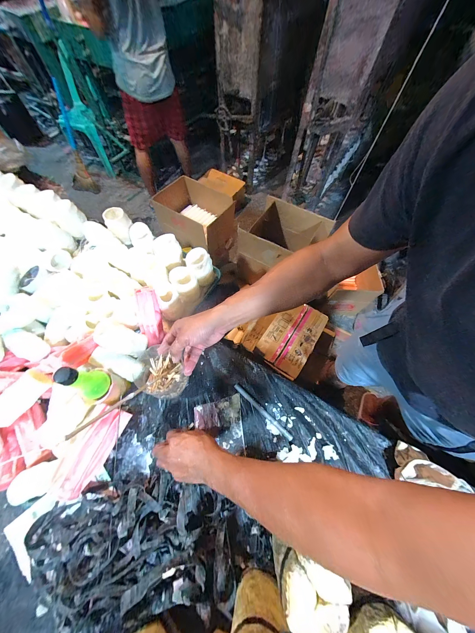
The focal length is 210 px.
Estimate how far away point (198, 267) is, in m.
0.58
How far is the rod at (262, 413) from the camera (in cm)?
47.9
